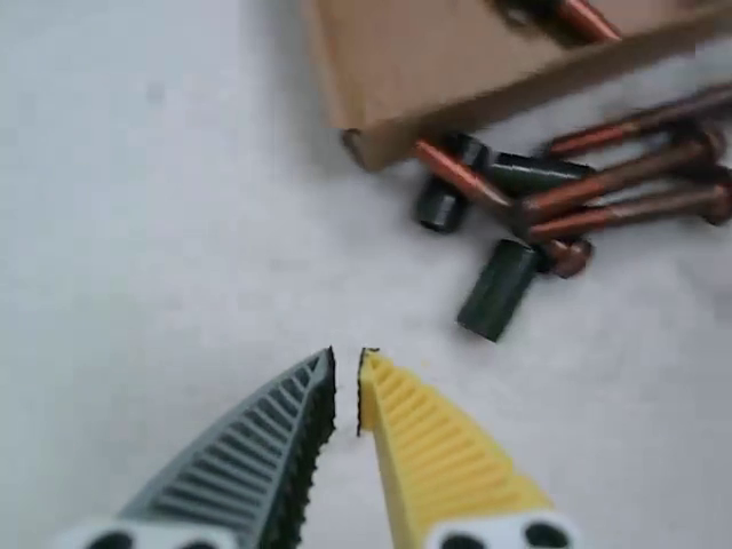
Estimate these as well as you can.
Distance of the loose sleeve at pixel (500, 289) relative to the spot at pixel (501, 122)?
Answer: 7.6 centimeters.
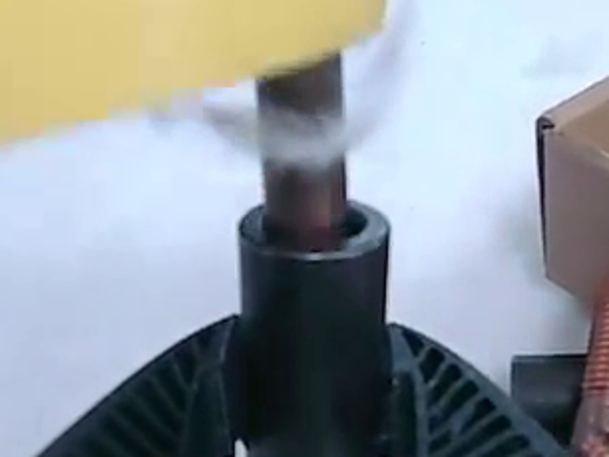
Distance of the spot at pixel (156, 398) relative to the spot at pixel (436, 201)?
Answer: 16.6 centimeters.
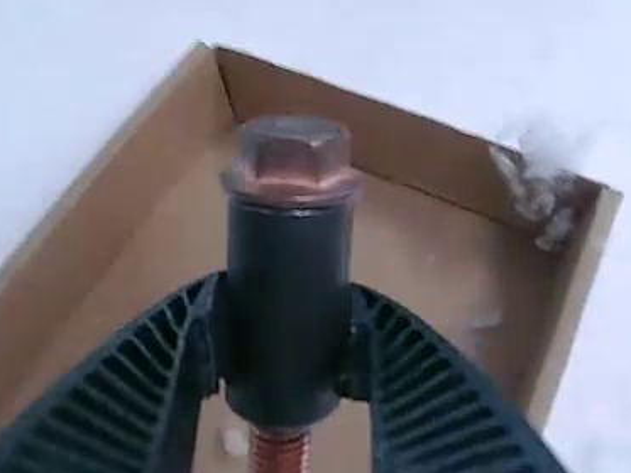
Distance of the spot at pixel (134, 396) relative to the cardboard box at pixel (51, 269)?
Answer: 14.6 centimeters.
